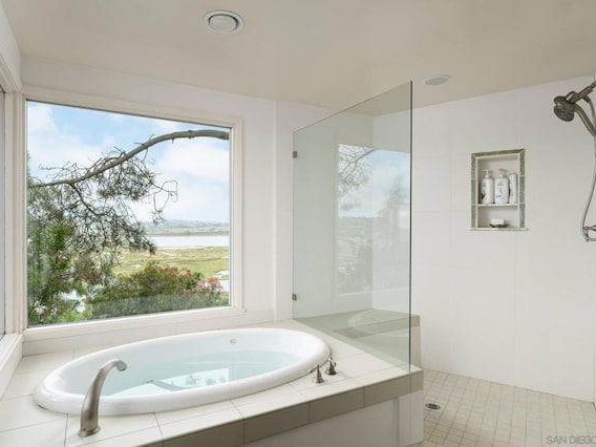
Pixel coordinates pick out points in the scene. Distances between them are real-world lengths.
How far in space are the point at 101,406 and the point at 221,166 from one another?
200 cm

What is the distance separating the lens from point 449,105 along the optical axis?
333 centimetres

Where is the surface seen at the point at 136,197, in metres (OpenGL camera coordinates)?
(-1.20, 0.19, -2.79)

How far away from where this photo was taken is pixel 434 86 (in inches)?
116

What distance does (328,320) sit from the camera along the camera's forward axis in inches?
117

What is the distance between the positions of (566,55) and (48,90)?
3.29m

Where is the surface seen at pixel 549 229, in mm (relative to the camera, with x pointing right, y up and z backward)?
(1875, -44, -2862)

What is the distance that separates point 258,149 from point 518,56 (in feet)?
6.42

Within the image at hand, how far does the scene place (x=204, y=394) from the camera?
175 centimetres

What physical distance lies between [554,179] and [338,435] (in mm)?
2397

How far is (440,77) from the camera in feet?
9.04

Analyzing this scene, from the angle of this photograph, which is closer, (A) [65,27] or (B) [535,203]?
(A) [65,27]

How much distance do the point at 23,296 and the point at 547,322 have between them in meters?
3.65

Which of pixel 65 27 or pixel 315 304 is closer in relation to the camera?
pixel 65 27

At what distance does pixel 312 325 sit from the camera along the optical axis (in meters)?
3.13

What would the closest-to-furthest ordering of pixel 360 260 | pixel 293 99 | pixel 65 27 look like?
pixel 65 27, pixel 360 260, pixel 293 99

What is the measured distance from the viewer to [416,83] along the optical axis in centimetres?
289

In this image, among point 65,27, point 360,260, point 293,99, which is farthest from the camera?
point 293,99

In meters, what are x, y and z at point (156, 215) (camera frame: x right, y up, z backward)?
(-1.08, 0.06, -2.86)

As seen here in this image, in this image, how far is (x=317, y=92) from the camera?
10.1ft

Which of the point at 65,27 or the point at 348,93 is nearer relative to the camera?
the point at 65,27

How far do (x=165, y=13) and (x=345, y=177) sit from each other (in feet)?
5.12

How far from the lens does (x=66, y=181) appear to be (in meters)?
2.55
